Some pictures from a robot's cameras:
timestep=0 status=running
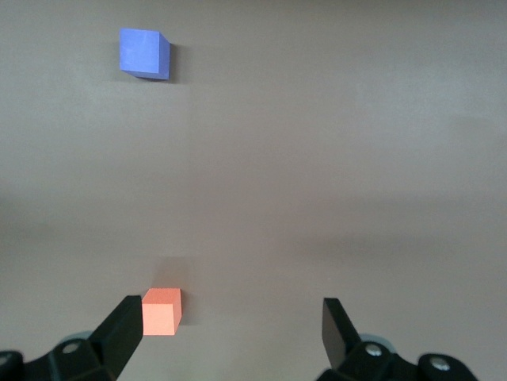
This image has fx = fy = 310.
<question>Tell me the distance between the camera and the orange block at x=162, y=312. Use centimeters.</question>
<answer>54.5</answer>
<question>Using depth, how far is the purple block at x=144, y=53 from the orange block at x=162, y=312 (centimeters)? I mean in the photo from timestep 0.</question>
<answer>43.2</answer>
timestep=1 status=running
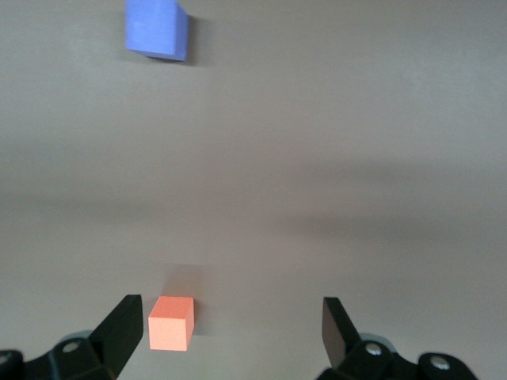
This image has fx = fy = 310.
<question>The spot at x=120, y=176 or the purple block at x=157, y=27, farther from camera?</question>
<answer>spot at x=120, y=176</answer>
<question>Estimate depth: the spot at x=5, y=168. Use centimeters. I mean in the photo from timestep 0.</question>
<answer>54.7</answer>
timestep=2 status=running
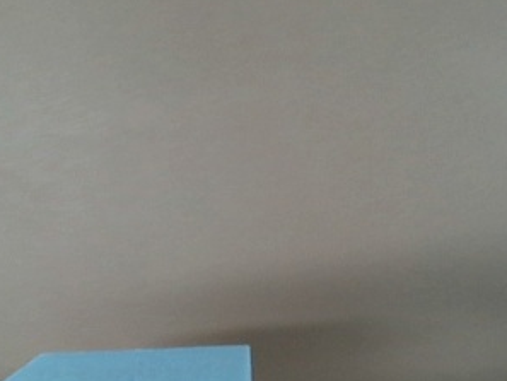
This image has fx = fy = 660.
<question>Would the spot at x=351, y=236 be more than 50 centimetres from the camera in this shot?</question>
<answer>no</answer>
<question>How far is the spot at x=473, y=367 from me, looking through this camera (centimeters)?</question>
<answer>30.3</answer>
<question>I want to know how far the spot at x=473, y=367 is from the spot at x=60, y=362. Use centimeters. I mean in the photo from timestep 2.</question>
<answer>20.7</answer>
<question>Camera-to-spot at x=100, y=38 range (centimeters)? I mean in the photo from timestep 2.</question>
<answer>29.0</answer>
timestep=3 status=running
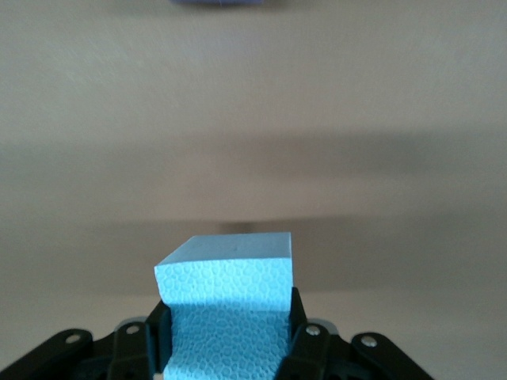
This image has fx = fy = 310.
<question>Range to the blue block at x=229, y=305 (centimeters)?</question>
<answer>12.1</answer>
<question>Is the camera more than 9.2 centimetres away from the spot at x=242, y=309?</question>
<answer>yes</answer>
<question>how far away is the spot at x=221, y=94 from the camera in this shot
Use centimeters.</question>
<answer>20.4</answer>
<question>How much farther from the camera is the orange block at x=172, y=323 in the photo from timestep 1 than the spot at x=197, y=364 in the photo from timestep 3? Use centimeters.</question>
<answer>36.4</answer>
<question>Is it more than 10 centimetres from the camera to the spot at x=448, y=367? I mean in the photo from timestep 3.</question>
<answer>yes</answer>
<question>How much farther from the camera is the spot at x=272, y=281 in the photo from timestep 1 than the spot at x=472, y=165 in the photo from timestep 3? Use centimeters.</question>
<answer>31.7</answer>
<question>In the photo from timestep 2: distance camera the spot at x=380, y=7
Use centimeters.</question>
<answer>30.4</answer>
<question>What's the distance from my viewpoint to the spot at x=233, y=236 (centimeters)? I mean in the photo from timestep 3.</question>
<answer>17.8</answer>
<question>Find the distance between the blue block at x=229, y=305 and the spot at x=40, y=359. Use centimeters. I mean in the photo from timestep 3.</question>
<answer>6.4</answer>
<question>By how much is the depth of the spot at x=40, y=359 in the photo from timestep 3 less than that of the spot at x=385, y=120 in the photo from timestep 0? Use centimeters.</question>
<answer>44.9</answer>
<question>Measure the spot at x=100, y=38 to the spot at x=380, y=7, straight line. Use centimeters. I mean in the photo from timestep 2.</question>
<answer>12.3</answer>
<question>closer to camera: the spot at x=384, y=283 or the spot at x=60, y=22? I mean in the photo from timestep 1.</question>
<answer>spot at x=60, y=22</answer>
